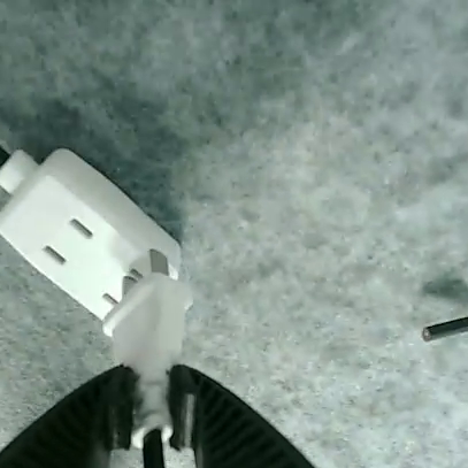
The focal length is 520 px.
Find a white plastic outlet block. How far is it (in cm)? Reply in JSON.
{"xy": [71, 223], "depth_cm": 14.1}
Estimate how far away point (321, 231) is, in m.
0.15
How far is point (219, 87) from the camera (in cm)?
13.5
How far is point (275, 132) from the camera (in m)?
0.14
